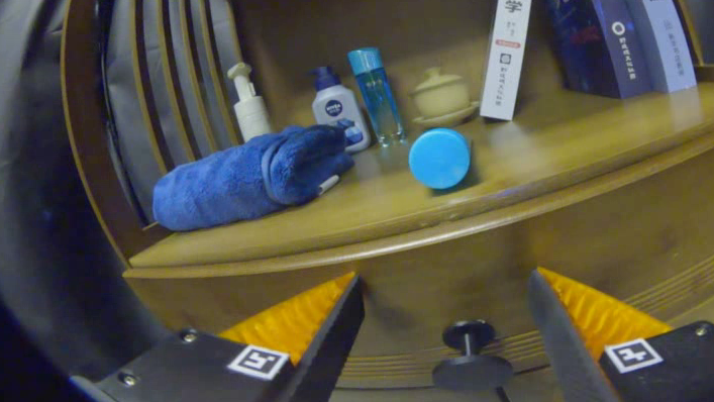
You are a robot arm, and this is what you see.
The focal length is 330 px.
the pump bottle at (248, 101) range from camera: 16.7 in
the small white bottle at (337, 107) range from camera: 16.8 in
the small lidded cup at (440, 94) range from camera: 14.0 in
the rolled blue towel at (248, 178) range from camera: 9.2 in
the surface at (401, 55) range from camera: 17.2 in
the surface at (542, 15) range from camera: 13.1 in
